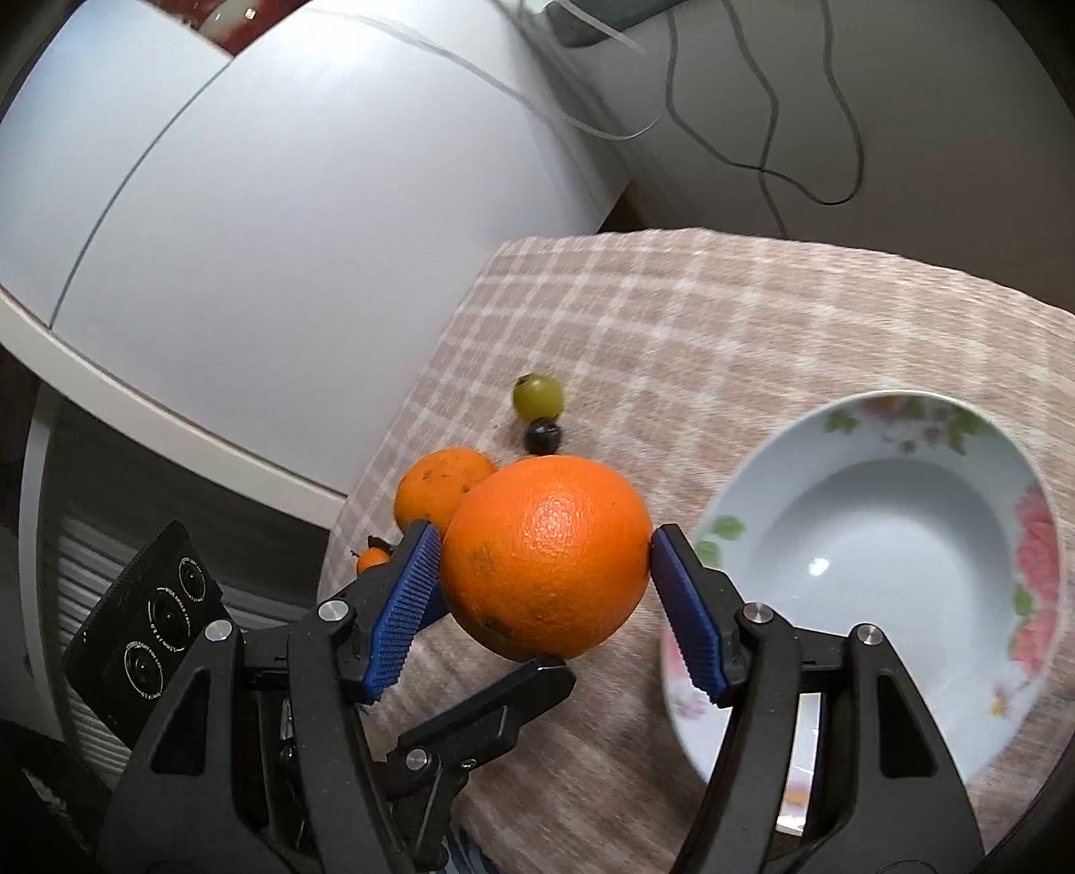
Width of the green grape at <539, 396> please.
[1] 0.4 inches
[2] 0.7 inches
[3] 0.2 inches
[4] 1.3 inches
4
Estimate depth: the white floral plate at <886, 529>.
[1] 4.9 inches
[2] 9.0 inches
1
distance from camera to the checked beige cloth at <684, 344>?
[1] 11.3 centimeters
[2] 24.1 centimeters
2
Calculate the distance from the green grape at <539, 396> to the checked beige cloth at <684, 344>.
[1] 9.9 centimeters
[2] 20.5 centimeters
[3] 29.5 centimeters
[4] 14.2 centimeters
1
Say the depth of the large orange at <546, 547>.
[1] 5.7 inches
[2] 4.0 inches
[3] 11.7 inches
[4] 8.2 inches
2
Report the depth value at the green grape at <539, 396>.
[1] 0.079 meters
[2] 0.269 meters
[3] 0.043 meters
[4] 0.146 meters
2
